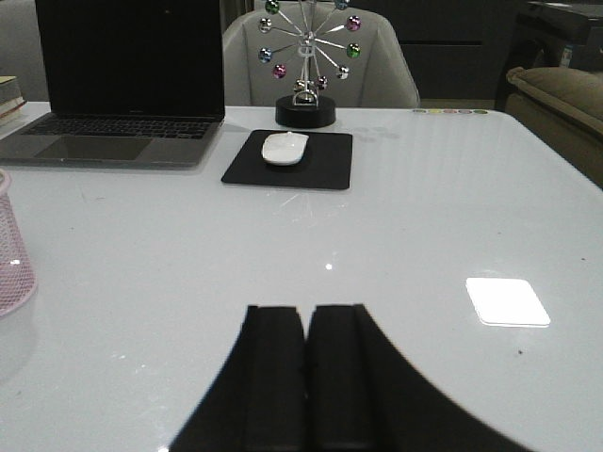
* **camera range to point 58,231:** 481 millimetres.
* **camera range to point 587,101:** 1219 millimetres.
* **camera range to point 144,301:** 384 millimetres.
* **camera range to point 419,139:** 730 millimetres.
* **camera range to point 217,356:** 333 millimetres.
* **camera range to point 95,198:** 545 millimetres.
